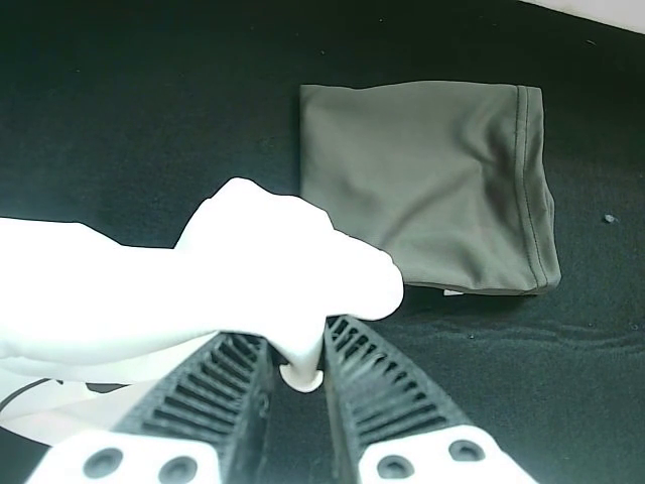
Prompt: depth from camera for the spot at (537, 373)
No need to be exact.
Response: 0.31m.

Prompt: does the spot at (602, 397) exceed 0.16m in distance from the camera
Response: Yes.

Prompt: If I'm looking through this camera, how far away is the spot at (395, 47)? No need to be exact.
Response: 0.37m.

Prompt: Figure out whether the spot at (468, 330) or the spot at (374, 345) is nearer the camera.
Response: The spot at (374, 345).

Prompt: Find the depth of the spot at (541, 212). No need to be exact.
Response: 0.31m.

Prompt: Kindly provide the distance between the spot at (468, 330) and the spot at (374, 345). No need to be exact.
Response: 0.22m.

